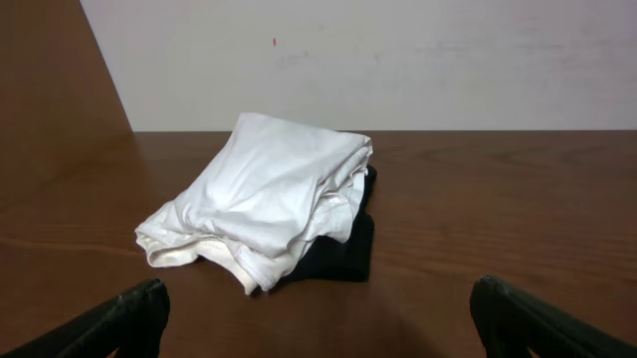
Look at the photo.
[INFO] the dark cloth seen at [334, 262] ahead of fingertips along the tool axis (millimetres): 162
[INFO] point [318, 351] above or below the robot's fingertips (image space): below
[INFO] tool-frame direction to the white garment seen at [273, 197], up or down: down
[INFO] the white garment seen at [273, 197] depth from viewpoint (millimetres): 303
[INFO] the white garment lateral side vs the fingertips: left
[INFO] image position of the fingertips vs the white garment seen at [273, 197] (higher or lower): lower
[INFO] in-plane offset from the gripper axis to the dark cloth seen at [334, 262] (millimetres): right: 12, down: 126
